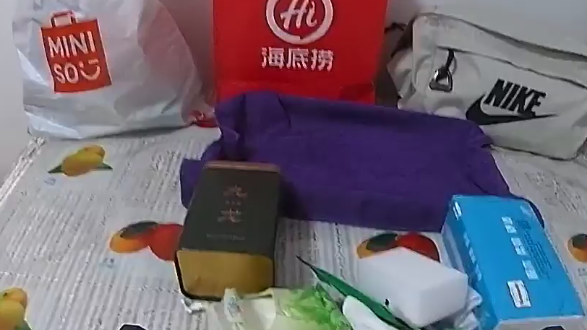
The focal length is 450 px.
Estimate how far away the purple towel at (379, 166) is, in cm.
52.1
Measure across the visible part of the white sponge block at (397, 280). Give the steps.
Physical size ≈ 9.2 cm
Edges: (358, 264), (461, 308)
Apparent size = √((461 − 358)² + (308 − 264)²) = 112 px
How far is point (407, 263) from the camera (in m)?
0.35
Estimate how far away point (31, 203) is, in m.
0.42
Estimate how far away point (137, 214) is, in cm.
43.2
